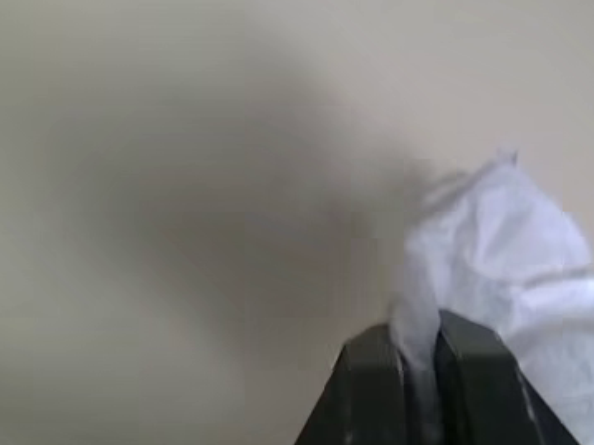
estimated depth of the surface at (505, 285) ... 10.2 cm
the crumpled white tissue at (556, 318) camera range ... 10.4 cm
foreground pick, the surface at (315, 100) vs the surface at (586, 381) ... the surface at (586, 381)
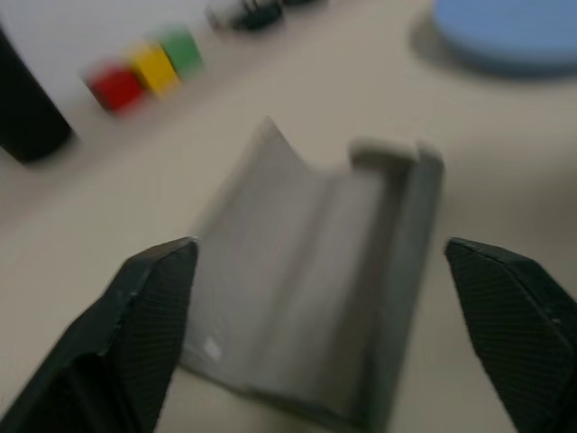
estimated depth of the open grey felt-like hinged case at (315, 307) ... 17.6 cm
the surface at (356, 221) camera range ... 20.4 cm
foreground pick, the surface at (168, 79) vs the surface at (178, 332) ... the surface at (178, 332)
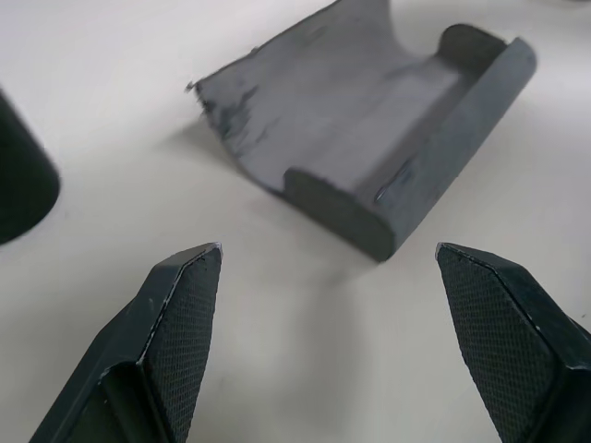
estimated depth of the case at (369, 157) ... 18.7 cm
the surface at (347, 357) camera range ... 12.6 cm
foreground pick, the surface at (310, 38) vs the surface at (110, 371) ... the surface at (110, 371)
